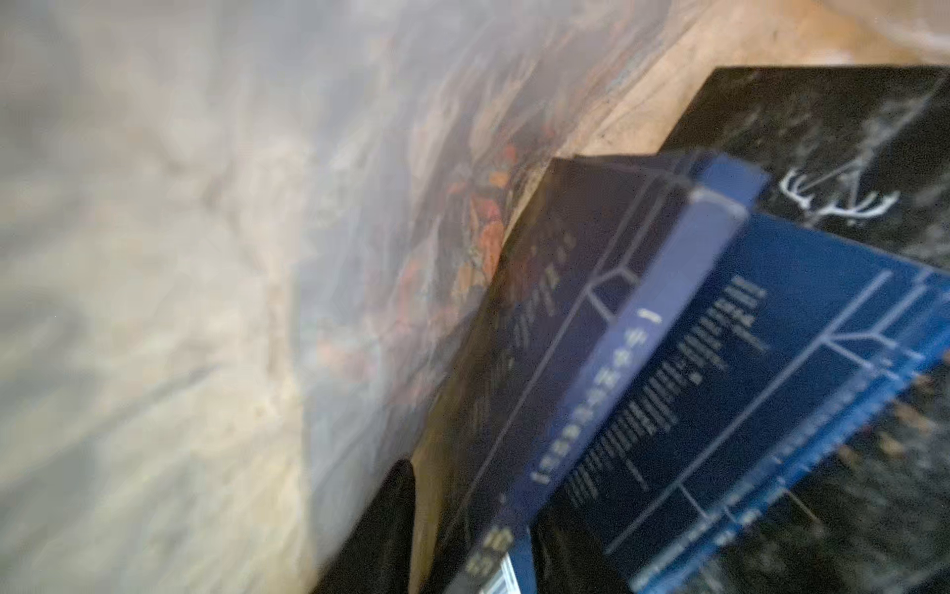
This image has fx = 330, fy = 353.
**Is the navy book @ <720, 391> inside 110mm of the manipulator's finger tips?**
Yes.

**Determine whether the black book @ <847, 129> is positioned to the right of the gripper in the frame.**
Yes.

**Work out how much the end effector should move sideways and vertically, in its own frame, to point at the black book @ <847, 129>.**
11.8cm to the right / 8.4cm up.

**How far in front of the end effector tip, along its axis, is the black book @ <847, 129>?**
5.3cm.

